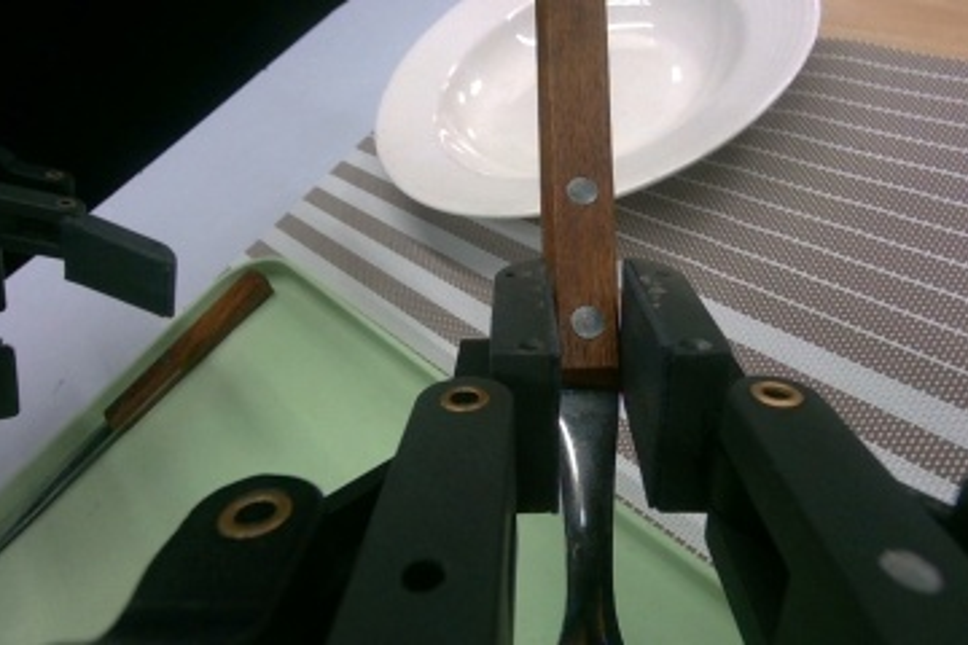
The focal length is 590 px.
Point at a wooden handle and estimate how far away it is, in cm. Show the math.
Pixel: (251, 288)
Edges: (110, 423), (264, 277)
Apparent span = √((264 - 110)² + (423 - 277)²) = 212 px
Physical span ≈ 9.7 cm
Depth = focal length × physical span / apparent span = 590 × 9.7 / 212 = 27.0 cm
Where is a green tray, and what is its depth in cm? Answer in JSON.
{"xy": [291, 404], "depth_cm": 25.5}
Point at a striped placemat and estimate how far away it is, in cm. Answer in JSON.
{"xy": [885, 235], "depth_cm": 21.1}
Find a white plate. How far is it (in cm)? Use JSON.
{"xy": [708, 55], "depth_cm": 27.6}
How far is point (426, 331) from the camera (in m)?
0.257
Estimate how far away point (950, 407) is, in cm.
17.3
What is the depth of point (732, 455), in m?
0.072
